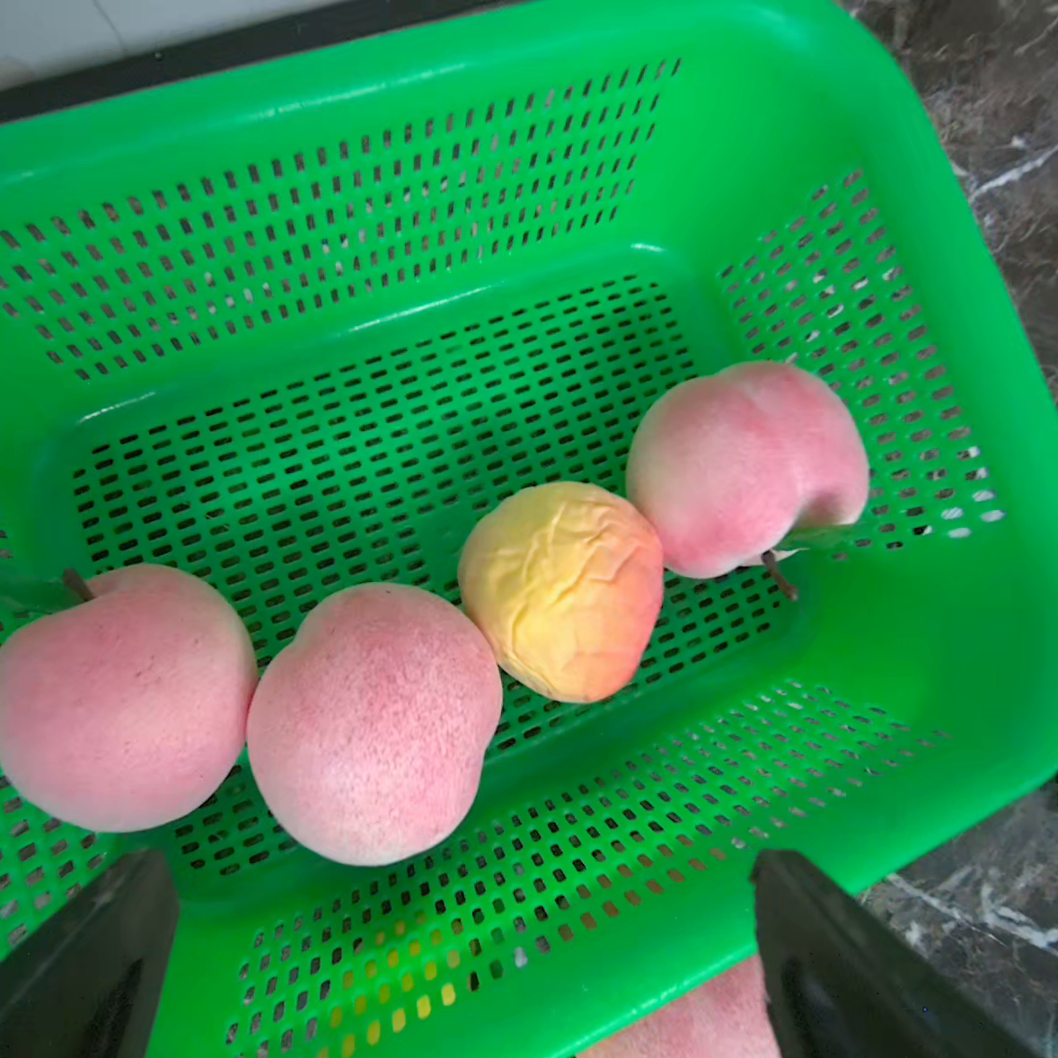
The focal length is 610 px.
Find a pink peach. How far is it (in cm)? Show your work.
Position in the image: (374, 724)
Endpoints: (267, 670), (480, 776)
Size in the image = √((480 - 267)² + (776 - 670)²) = 238 px
Physical size ≈ 7.1 cm
Distance from the camera = focal length × physical size / size in the image = 610 × 7.1 / 238 = 18.2 cm
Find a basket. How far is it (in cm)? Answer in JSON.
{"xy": [1002, 607], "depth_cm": 20.9}
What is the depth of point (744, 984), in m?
0.183
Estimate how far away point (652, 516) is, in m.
0.217
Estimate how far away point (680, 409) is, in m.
0.215
